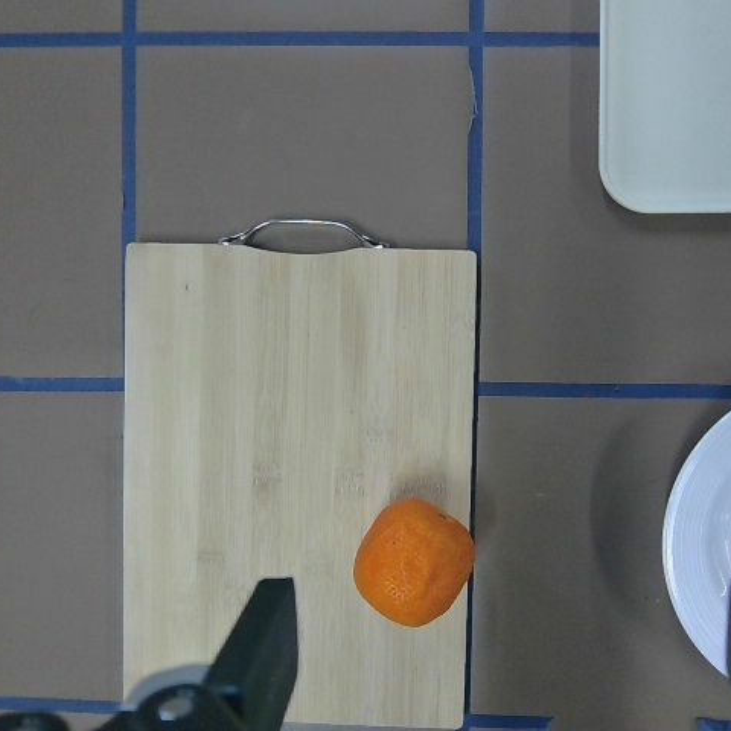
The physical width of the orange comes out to 6.8 centimeters.
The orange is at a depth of 42.5 centimeters.
